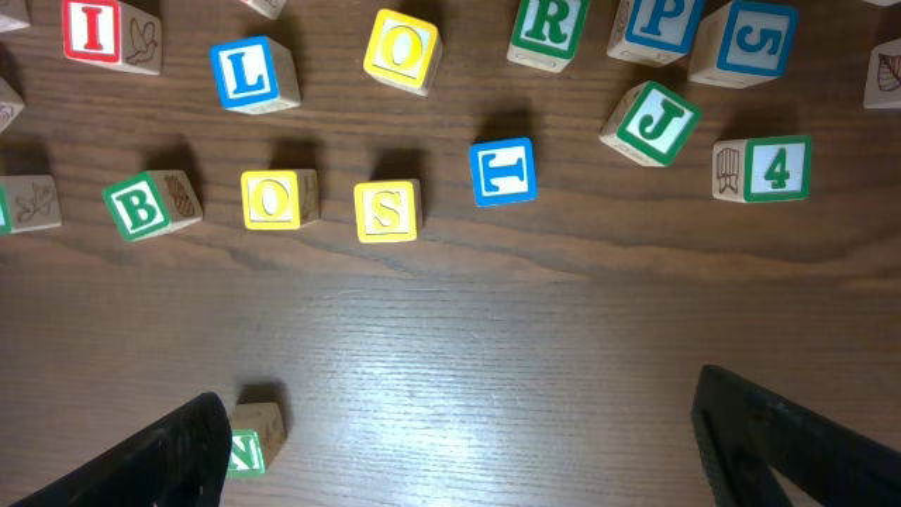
**For the TCP to reach the green-faced cube at <762, 166>, what translation is needed in the TCP frame, in cm? Reply in plain English.**
The displacement from the fingertips to the green-faced cube at <762, 166> in the end-effector frame is 15 cm right, 2 cm up and 14 cm forward.

**Side of the wooden block at <110, 33> with respect to the end effector: left or right? Reply in plain English.**
The side of the gripper that the wooden block at <110, 33> is on is the left.

**Please report the distance between the lens and the wooden block at <110, 33>. (Unit: cm) Reply in plain English.**
Seen from the camera, the wooden block at <110, 33> lies at a depth of 22 cm.

**Is it an upward or downward move in the gripper's image to point at the wooden block at <110, 33>? Reply in plain English.**
To face the wooden block at <110, 33> head-on, the arm should shift in its camera frame up.

